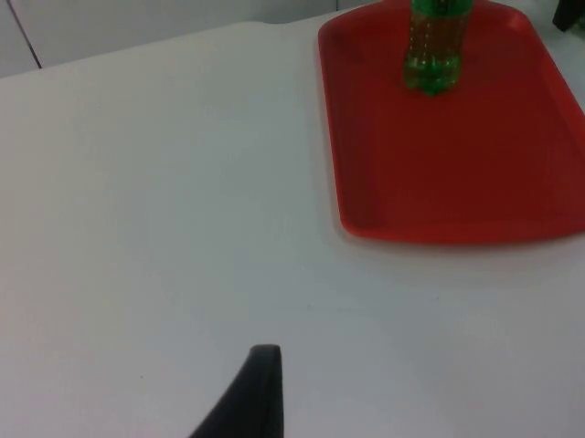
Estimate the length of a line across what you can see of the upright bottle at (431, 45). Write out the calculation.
Real size ≈ 5.4 cm
Endpoints: (409, 43), (461, 48)
Apparent size = √((461 - 409)² + (48 - 43)²) = 52 px
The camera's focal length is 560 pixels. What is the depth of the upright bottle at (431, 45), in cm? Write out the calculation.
Distance = focal length × real size / apparent size = 560 × 5.4 / 52 = 58.2 cm
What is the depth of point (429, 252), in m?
0.48
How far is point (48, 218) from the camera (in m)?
0.53
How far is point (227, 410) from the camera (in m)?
0.09
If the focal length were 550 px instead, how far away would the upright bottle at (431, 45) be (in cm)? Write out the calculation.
Distance = focal length × real size / apparent size = 550 × 5.4 / 52 = 57.1 cm
